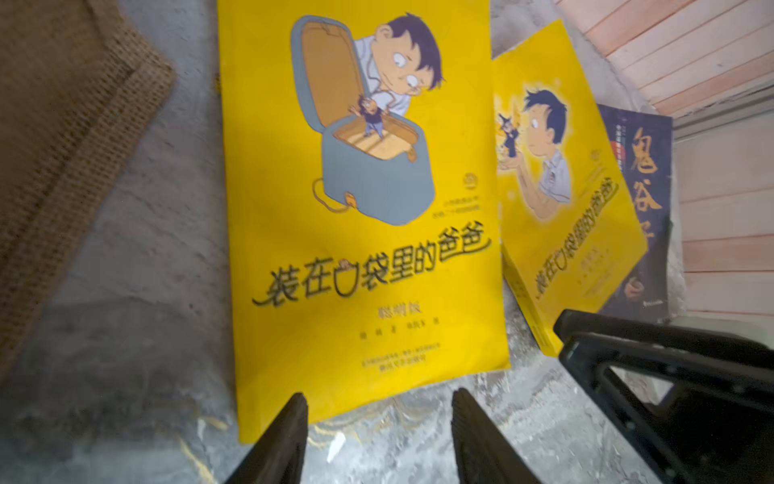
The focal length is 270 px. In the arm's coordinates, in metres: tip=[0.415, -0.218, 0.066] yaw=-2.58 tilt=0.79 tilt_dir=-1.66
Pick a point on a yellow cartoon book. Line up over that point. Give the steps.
Yellow cartoon book: at (358, 130)
Where the gripper would land: (342, 375)
Gap right in the image ~ 0.004 m
Gap up in the image ~ 0.109 m
Image right, in the arm's axes = (cos(yaw), sin(yaw)) = (cos(-2.58), sin(-2.58)) = (-0.846, -0.533)
Image up, in the arm's axes = (-sin(yaw), cos(yaw)) = (0.533, -0.846)
Move = gap right * image right + gap up * image up = 0.004 * (-0.846, -0.533) + 0.109 * (0.533, -0.846) = (0.055, -0.094) m
Goal = tip + move = (0.415, -0.218) + (0.055, -0.094) = (0.470, -0.312) m
Distance to move = sqrt(0.055**2 + (-0.094)**2) = 0.109 m
Lined up before the move (within 0.02 m)? 0.109 >= 0.02, so no
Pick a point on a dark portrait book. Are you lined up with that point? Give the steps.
Dark portrait book: at (638, 132)
Where the gripper would land: (342, 375)
Gap right in the image ~ 0.321 m
Gap up in the image ~ 0.187 m
Image right, in the arm's axes = (cos(yaw), sin(yaw)) = (cos(-2.58), sin(-2.58)) = (-0.846, -0.533)
Image up, in the arm's axes = (-sin(yaw), cos(yaw)) = (0.533, -0.846)
Move = gap right * image right + gap up * image up = 0.321 * (-0.846, -0.533) + 0.187 * (0.533, -0.846) = (-0.172, -0.329) m
Goal = tip + move = (0.415, -0.218) + (-0.172, -0.329) = (0.243, -0.547) m
Distance to move = sqrt((-0.172)**2 + (-0.329)**2) = 0.371 m
Lined up (within 0.02 m)? 0.371 >= 0.02, so no
